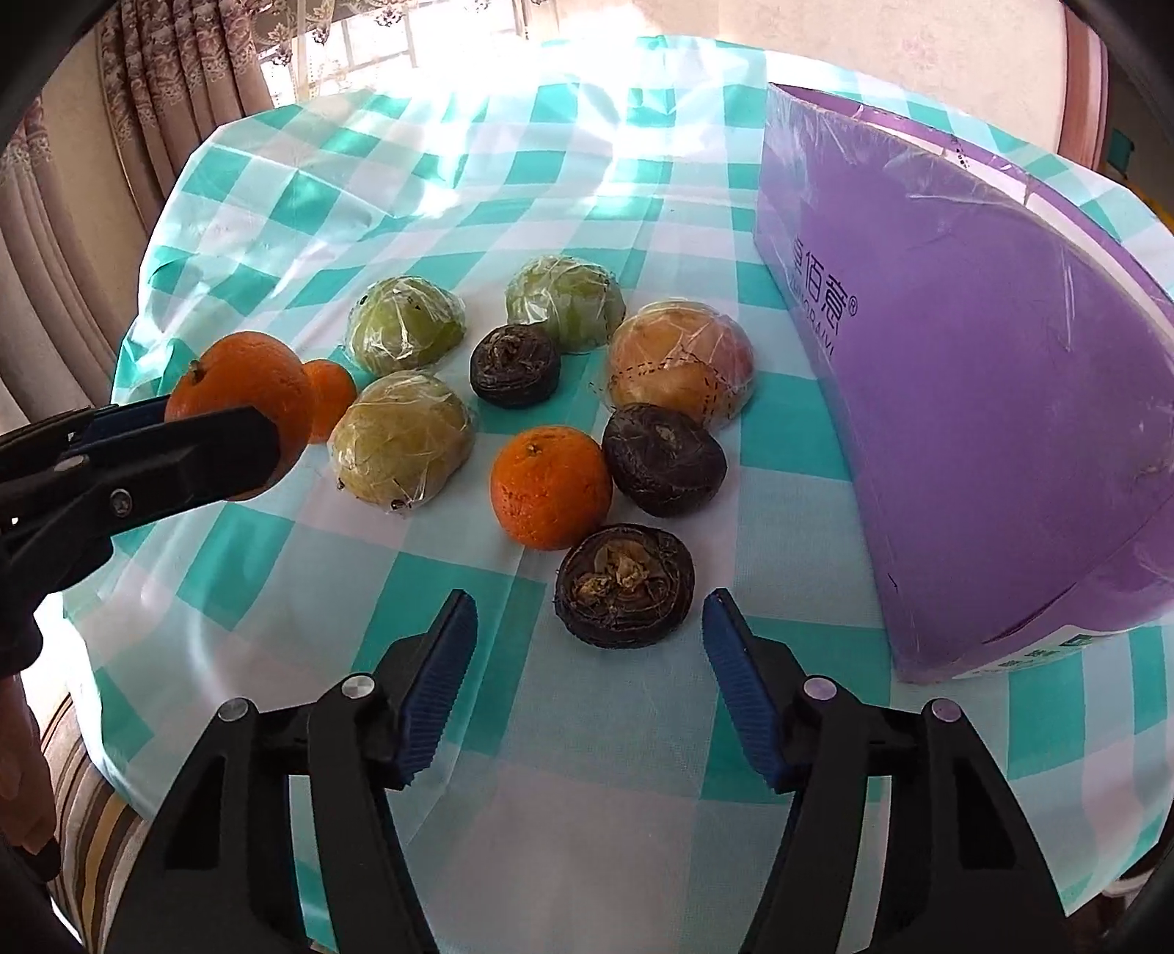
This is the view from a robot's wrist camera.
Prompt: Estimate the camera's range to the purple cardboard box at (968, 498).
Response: Estimated at 8.0 cm.

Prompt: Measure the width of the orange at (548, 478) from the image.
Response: Somewhere near 3.4 cm.

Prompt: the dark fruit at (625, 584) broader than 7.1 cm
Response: no

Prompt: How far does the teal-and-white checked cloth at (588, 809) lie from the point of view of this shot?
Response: 9.9 cm from the camera.

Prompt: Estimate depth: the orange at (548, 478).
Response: Approximately 12.3 cm.

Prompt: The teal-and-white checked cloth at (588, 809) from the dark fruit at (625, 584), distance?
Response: Close to 6.4 cm.

